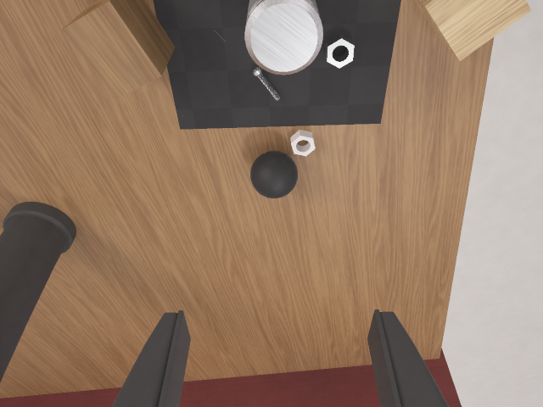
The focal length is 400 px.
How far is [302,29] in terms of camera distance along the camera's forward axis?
0.266 meters

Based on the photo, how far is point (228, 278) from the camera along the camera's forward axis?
65.5 cm

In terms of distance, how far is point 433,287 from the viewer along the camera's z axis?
670 millimetres

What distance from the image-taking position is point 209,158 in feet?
1.636

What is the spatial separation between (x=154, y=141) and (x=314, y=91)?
0.196 metres

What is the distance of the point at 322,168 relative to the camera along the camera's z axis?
50.8 cm

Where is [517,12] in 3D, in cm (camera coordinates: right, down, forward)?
(19.9, -15.5, 32.8)

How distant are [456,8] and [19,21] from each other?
39.8cm

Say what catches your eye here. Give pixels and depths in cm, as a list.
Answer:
- ball [274, 174]: 45.1 cm
- nut [344, 58]: 40.6 cm
- bolt [265, 82]: 42.5 cm
- block [121, 43]: 33.8 cm
- can [283, 34]: 26.8 cm

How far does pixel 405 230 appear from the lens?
0.581 m

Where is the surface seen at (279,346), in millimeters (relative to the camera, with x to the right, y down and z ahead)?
(16, 282, 797)

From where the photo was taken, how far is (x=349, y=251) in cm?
61.2

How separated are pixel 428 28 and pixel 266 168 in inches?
8.43

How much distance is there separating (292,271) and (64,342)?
488 mm

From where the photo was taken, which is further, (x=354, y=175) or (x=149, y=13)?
(x=354, y=175)

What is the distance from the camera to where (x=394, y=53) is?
0.412 metres

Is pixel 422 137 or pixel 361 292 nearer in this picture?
pixel 422 137

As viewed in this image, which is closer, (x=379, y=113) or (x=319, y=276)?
(x=379, y=113)
